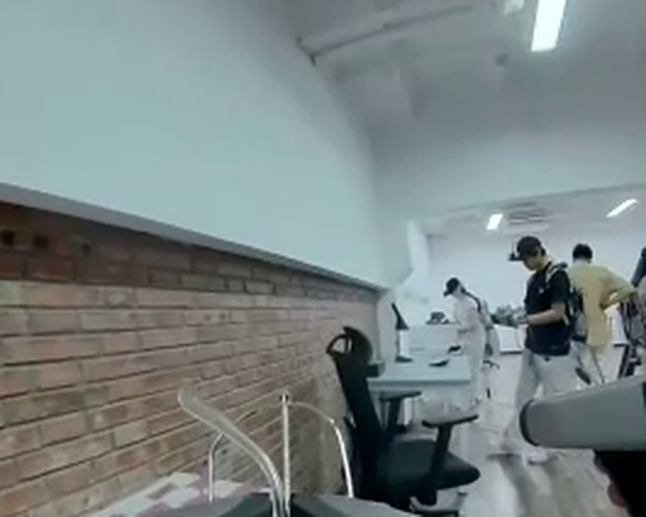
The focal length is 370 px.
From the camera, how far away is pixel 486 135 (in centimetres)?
328.1

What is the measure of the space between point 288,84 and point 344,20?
923mm

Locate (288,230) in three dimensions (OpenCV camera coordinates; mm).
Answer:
(-138, -117, 1509)

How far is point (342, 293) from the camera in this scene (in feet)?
8.189

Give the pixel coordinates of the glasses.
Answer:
[269,462]

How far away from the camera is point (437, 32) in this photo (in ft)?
8.247

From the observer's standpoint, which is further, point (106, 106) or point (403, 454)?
point (403, 454)

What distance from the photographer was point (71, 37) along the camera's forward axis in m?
0.637

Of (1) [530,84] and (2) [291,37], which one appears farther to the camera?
(1) [530,84]

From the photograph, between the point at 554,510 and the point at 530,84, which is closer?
the point at 554,510

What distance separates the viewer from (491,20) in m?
2.349

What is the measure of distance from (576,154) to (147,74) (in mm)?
3443

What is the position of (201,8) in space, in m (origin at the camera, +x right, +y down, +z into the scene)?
(-0.392, -0.877, 1.132)

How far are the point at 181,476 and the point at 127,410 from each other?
24.0 centimetres

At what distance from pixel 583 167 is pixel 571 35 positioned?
3.818 feet

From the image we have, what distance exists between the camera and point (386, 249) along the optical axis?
3.442m

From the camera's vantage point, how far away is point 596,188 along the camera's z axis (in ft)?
9.550

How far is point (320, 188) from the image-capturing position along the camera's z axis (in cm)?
196.7
